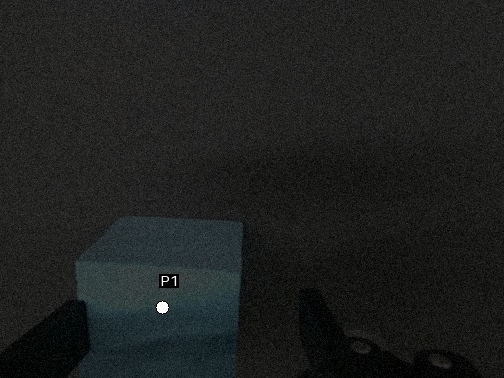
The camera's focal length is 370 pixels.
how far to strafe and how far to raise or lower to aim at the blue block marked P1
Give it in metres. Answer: 0.009 metres to the left, 0.017 metres up
